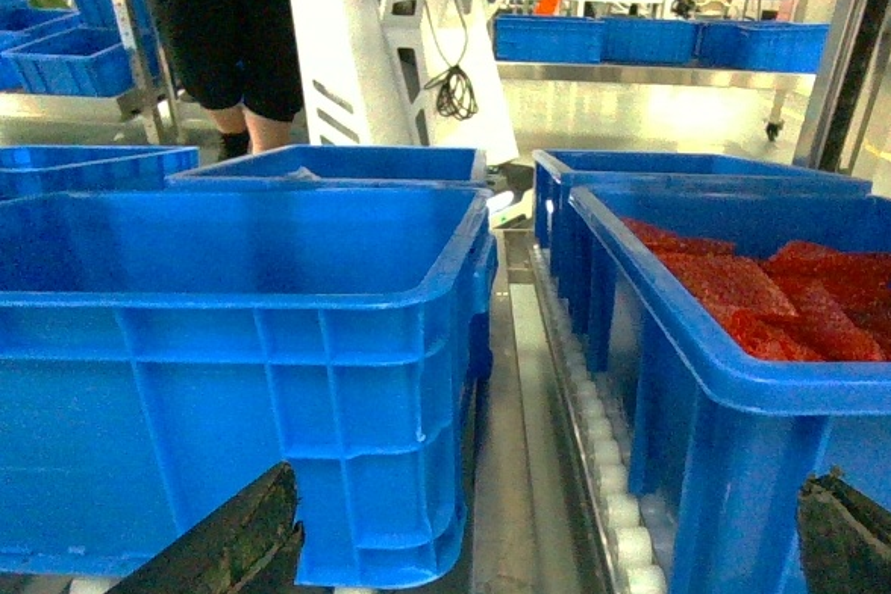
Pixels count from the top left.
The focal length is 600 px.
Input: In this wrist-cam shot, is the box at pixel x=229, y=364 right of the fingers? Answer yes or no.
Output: No
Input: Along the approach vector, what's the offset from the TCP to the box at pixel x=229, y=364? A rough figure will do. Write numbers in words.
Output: One hundred fifty-one millimetres
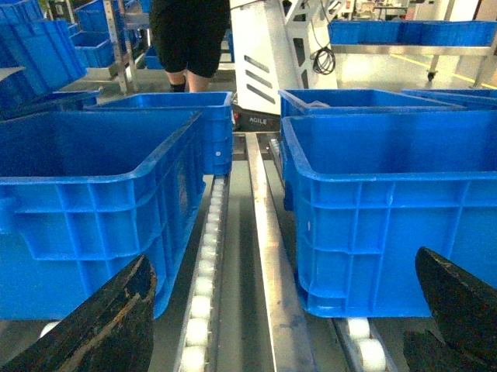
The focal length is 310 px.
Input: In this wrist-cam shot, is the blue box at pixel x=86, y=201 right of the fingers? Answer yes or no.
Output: No
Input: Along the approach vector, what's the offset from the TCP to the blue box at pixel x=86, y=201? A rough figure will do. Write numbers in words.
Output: One hundred fifty-five millimetres
